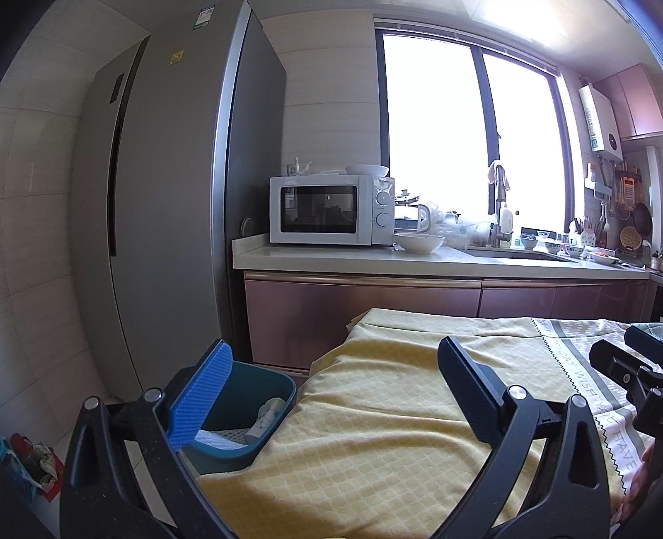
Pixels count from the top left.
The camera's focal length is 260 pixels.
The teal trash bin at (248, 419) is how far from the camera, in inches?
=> 15.5 inches.
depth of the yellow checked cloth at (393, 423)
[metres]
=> 0.218 metres.
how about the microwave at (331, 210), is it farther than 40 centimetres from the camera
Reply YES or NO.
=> YES.
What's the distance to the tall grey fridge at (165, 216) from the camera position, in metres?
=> 0.626 metres.
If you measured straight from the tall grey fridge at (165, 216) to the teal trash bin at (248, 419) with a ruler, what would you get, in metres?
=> 0.598 metres.
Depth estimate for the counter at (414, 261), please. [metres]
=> 0.681 metres.
